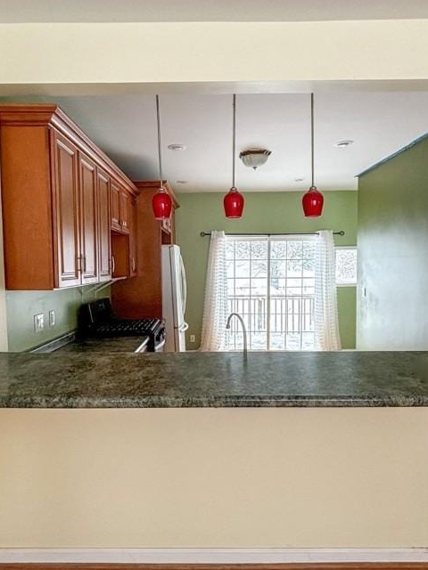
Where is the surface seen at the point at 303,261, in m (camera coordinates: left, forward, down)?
(-1.34, 5.68, -0.35)

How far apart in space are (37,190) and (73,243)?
0.39m

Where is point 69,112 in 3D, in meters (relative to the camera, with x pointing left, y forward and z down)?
(0.97, 2.56, -1.16)

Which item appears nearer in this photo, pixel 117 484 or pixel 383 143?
pixel 117 484

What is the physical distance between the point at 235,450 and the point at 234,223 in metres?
4.25

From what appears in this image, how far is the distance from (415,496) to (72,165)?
243 centimetres

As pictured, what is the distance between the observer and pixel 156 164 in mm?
3906

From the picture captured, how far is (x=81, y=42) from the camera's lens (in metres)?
1.71

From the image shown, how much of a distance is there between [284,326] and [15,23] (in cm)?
484

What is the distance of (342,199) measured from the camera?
222 inches

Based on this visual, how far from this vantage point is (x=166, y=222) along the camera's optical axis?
4.30 meters

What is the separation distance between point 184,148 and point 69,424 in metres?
2.56

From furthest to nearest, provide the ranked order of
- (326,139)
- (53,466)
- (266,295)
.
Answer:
(266,295)
(326,139)
(53,466)

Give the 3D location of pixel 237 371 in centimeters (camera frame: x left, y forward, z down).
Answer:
(-9, 151, 35)

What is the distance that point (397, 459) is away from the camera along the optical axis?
66.3 inches

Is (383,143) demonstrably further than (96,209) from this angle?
Yes

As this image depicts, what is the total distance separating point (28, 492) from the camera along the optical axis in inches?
67.0

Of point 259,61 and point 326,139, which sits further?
point 326,139

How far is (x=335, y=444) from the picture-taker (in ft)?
5.53

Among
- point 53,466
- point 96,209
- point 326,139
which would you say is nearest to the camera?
point 53,466

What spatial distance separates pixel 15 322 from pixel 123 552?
1.34 meters

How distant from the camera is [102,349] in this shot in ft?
8.94

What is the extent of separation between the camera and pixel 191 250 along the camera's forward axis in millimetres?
5577
